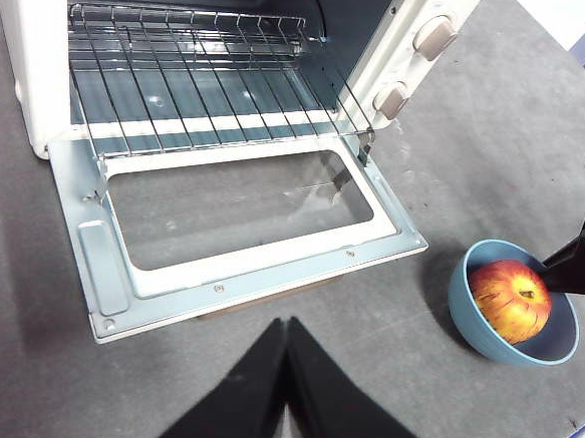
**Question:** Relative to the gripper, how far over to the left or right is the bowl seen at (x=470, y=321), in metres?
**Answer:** right 0.160 metres

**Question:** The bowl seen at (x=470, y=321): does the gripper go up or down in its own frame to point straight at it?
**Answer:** down

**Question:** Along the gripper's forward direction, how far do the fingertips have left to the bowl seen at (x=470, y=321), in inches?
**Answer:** around 9.5 inches

